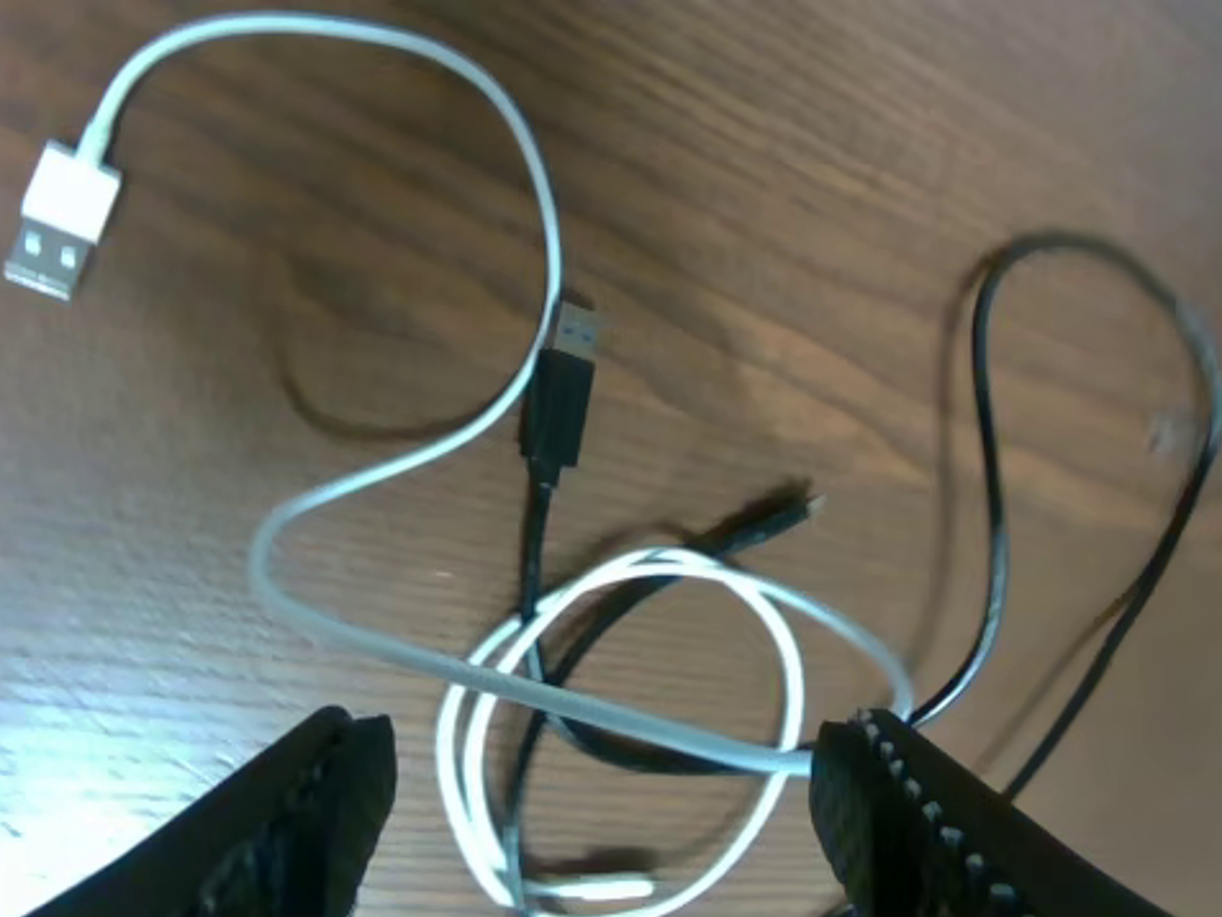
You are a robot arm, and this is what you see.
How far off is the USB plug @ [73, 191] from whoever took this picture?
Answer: 16.4 centimetres
